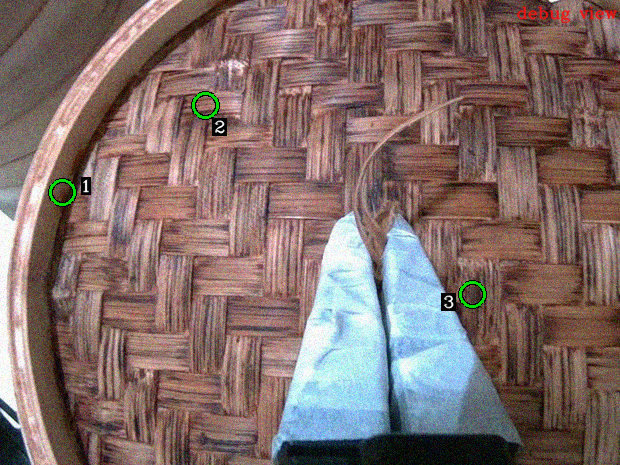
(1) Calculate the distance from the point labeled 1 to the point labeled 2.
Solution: About 0.064 m.
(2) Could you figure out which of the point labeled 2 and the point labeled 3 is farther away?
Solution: The point labeled 2.
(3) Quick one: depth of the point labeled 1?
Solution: About 0.163 m.
